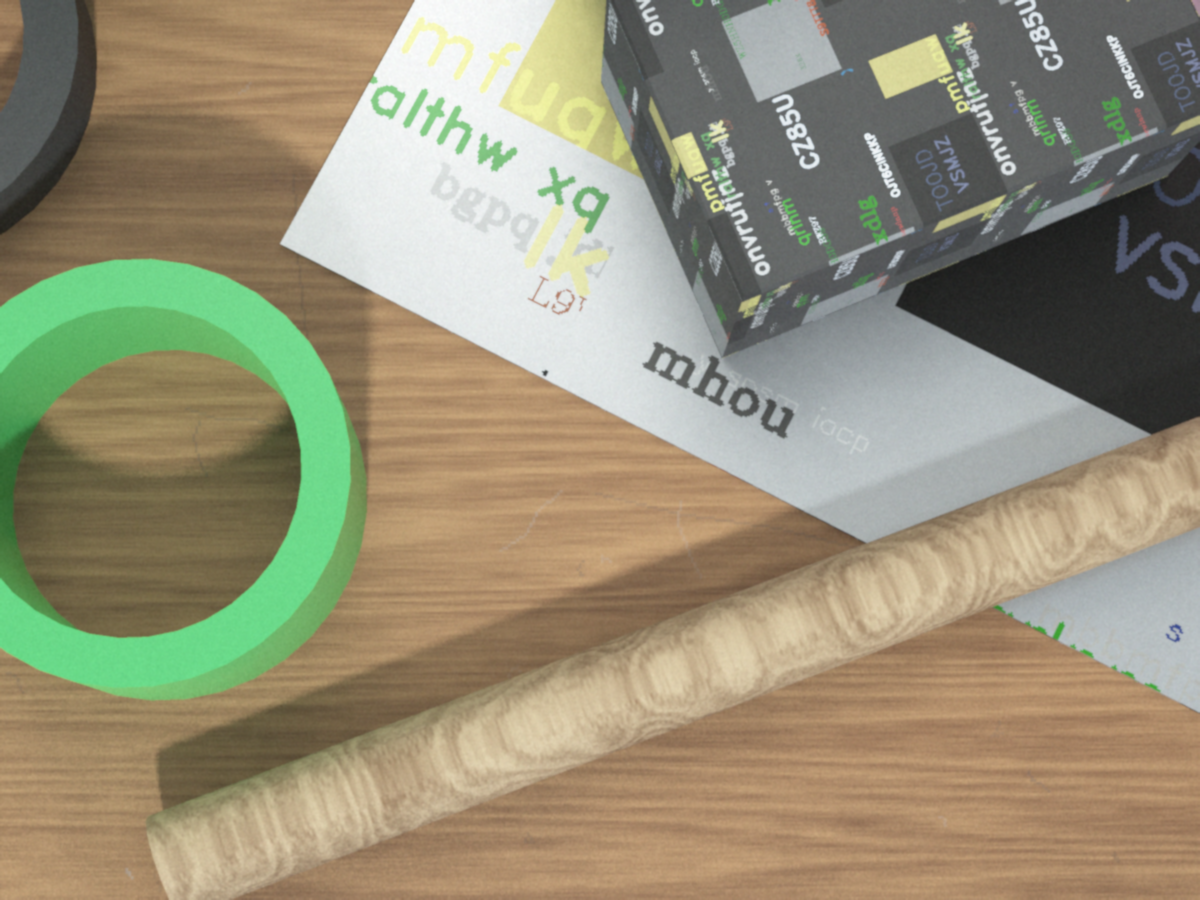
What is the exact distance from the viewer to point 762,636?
53.9 centimetres

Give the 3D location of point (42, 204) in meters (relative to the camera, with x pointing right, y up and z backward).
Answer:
(-0.140, 0.062, -0.580)

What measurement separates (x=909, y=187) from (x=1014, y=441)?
86 millimetres

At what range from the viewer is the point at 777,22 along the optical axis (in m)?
0.524

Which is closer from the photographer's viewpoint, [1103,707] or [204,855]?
[204,855]

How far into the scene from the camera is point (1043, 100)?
0.522 metres

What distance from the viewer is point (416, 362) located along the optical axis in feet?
1.889

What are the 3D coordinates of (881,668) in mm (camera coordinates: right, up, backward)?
(69, -54, -566)

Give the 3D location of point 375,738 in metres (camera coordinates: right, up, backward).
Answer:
(-0.052, -0.067, -0.539)

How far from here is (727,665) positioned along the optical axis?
0.538 meters

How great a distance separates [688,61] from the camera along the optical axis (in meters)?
0.522

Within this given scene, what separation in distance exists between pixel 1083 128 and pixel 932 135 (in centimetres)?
3.4

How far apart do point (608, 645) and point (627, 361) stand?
7.5 centimetres

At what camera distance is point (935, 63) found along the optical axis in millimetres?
523

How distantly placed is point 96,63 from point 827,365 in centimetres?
20.0

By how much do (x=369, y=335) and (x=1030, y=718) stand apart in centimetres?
18.9

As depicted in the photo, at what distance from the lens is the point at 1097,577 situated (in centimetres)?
56.9

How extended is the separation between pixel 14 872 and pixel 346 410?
137mm

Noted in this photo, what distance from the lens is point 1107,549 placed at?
0.549 m

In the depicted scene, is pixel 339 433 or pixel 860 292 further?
pixel 860 292

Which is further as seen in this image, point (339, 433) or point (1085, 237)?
point (1085, 237)
